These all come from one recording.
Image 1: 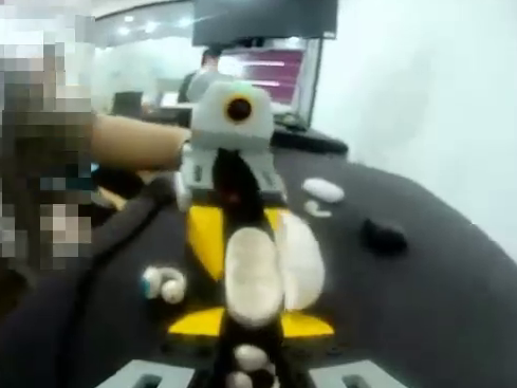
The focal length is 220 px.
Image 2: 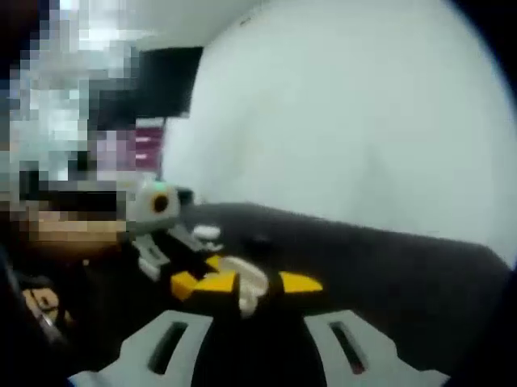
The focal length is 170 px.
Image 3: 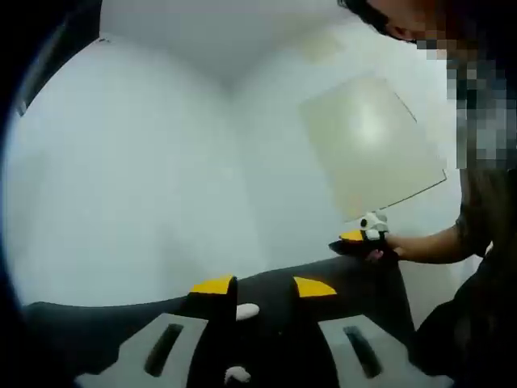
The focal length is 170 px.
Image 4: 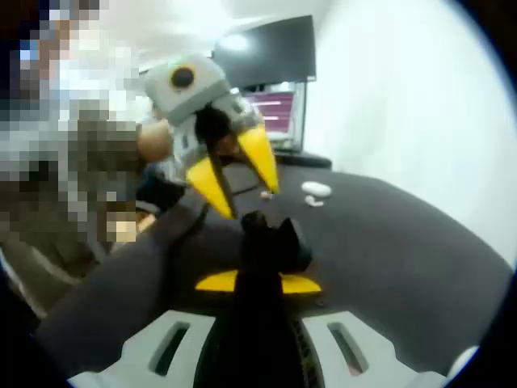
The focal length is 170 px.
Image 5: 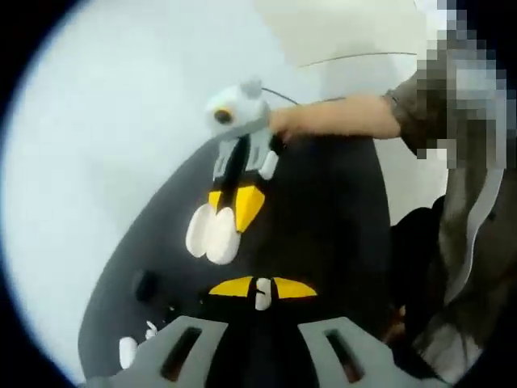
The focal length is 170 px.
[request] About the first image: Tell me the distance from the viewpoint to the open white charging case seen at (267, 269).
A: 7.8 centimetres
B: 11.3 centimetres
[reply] B
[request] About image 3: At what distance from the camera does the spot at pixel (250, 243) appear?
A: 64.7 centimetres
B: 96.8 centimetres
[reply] B
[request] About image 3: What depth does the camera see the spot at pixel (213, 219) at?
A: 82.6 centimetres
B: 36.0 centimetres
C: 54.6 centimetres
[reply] A
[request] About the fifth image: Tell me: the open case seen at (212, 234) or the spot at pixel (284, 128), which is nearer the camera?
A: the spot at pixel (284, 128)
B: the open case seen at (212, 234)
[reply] B
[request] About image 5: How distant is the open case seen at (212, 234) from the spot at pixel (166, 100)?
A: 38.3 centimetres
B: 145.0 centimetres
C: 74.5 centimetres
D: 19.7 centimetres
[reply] C
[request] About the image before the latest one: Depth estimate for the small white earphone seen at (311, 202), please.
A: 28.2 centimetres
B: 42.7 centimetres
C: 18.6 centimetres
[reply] A
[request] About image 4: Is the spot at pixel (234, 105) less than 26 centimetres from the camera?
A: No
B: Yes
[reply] B
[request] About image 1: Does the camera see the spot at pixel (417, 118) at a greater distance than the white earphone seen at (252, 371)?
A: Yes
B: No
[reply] A
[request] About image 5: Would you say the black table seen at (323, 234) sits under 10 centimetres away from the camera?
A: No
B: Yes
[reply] A
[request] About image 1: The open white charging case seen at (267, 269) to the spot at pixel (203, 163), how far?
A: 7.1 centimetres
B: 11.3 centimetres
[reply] B
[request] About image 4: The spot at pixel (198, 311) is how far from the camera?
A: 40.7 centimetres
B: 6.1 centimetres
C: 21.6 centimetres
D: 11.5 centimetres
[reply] B
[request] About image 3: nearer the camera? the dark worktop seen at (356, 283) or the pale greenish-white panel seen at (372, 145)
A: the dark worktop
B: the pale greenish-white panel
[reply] A
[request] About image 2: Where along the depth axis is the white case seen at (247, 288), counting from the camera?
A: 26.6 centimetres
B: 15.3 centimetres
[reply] B
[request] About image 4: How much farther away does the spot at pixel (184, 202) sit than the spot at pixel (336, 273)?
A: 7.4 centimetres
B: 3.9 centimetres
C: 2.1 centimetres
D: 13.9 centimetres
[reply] D
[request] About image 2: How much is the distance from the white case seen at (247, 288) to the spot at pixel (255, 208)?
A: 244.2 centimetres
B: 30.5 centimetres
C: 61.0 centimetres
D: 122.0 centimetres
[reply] C
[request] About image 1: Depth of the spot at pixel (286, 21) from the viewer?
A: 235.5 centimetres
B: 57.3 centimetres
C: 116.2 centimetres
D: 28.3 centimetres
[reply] B
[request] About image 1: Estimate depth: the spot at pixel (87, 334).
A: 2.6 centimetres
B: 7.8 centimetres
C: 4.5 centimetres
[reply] B
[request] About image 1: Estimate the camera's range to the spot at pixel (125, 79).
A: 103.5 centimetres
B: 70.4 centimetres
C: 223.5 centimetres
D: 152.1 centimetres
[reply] C
